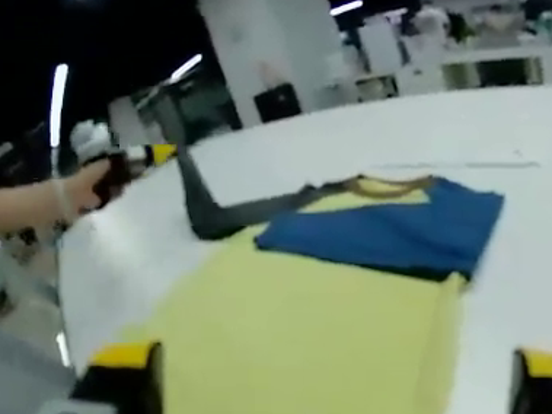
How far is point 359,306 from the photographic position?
0.258 metres

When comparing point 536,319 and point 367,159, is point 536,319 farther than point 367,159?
No

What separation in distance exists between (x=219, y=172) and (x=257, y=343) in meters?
0.739

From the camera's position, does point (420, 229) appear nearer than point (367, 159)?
Yes

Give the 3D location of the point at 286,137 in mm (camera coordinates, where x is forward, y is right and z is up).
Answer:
(1026, 31, 235)

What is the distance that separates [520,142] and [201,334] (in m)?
0.567

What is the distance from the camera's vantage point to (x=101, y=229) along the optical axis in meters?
1.005

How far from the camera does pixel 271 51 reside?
276.8cm

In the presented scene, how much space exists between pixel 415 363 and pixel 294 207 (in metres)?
0.327

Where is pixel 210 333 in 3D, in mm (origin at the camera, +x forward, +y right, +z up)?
(310, -76, -136)

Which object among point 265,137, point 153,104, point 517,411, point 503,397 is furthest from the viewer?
point 153,104

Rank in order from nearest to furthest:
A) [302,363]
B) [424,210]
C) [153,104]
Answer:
1. [302,363]
2. [424,210]
3. [153,104]

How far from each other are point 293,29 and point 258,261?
302.1 cm

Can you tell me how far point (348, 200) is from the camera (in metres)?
0.436

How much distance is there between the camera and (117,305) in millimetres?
455

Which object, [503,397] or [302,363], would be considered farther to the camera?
[302,363]

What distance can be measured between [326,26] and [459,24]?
249.2cm

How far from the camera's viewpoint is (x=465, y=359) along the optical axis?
16.5cm

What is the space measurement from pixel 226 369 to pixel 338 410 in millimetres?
118

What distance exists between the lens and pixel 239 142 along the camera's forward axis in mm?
1332

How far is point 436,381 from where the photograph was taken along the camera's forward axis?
0.533 ft

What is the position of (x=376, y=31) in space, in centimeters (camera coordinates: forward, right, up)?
(213.0, 77.4, 146.4)

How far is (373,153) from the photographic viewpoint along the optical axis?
0.590 metres
